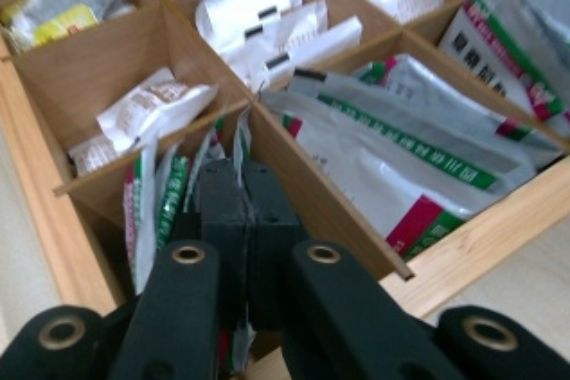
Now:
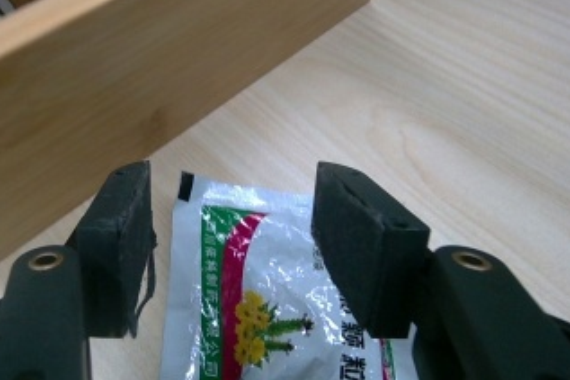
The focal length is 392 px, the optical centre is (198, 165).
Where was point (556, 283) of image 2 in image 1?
out of view
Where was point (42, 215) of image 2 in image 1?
out of view
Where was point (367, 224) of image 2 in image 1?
on the gripper
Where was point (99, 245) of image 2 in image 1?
on the gripper
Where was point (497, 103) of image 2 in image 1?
out of view
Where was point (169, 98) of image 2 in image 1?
hidden
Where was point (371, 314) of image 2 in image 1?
on the gripper
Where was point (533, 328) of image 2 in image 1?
on the gripper
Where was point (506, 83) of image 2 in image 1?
out of view
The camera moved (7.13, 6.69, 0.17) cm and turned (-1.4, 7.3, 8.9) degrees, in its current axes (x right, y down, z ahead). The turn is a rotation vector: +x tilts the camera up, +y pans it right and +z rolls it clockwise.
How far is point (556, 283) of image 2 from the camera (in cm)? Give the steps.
Match in image 1: out of view, so can't triangulate
Depth by eye ~ 13.0 cm
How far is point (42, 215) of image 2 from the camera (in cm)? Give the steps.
Match in image 1: out of view, so can't triangulate
Depth by eye ~ 13.8 cm
